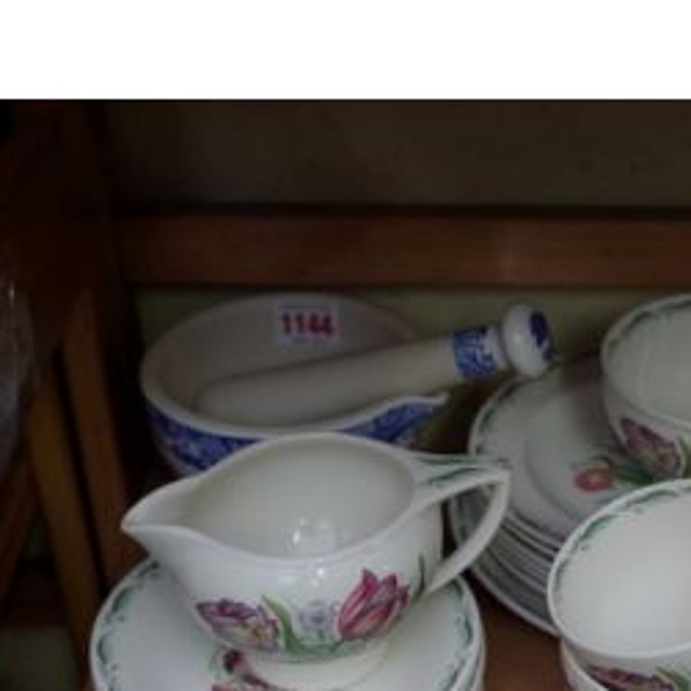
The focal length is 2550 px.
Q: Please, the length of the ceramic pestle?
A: ~16.0 cm
